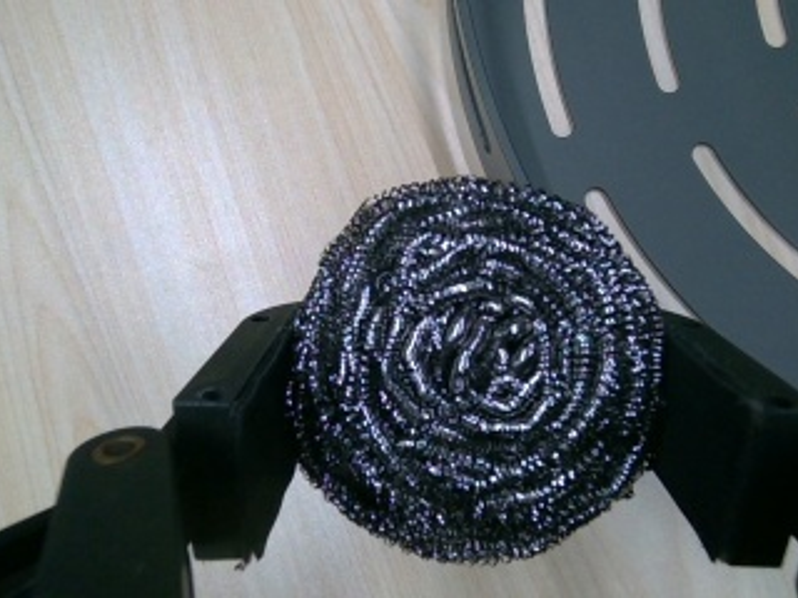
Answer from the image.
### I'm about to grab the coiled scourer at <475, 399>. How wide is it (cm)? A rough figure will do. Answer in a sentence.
A gripper closing on the coiled scourer at <475, 399> needs an opening of about 6 centimetres.

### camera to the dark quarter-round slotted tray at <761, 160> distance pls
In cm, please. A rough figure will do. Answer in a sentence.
The distance from the camera to the dark quarter-round slotted tray at <761, 160> is 19 centimetres.

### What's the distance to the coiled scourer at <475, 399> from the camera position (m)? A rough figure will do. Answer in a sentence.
Looking through the camera, the coiled scourer at <475, 399> is about 0.08 metres away.

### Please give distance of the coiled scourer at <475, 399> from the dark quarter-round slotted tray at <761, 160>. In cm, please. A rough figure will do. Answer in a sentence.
Between the coiled scourer at <475, 399> and the dark quarter-round slotted tray at <761, 160>, the distance is 17 centimetres.

